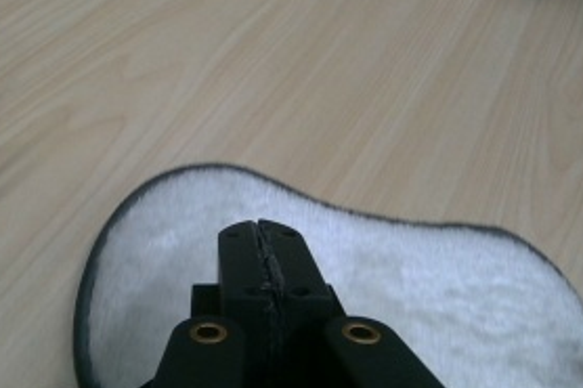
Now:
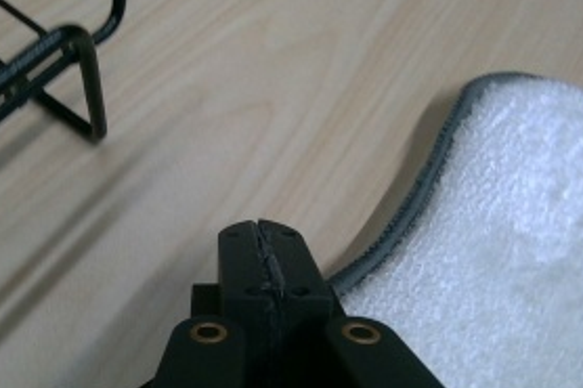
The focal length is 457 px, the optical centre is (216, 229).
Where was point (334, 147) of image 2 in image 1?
[172, 148]
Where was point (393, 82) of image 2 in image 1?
[226, 98]
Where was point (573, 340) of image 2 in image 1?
[349, 281]
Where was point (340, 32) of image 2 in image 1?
[187, 62]
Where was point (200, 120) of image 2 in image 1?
[65, 131]
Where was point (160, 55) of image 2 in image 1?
[38, 84]
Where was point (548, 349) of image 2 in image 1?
hidden
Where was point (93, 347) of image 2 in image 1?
out of view
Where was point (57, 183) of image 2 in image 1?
out of view
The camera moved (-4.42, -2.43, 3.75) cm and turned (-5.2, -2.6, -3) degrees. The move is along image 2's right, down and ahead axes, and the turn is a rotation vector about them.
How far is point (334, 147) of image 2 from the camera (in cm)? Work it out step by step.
Same point in image 1: (172, 148)
Lens distortion: small
Corrected for the turn = (172, 148) rotated by (5.2, 2.6, 3) degrees = (198, 103)
Parallax in x = 198 − 334 = -136 px
Pixels from centre = 198 − 216 = -18 px
Depth = (focal length × move right − pixels from centre × move ahead) ÷ parallax = (457 × (-4.42) − (-18) × 3.75) ÷ (-136) = (-2019.94 − (-67.5)) ÷ (-136) = -1952.44 ÷ (-136) = 14.4 cm
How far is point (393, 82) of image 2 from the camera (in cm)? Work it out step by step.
Same point in image 1: (226, 98)
Lens distortion: small
Corrected for the turn = (226, 98) rotated by (5.2, 2.6, 3) degrees = (256, 53)
Parallax in x = 256 − 393 = -137 px
Pixels from centre = 256 − 216 = 40 px
Depth = (focal length × move right − pixels from centre × move ahead) ÷ parallax = (457 × (-4.42) − 40 × 3.75) ÷ (-137) = (-2019.94 − 150) ÷ (-137) = -2169.94 ÷ (-137) = 15.8 cm
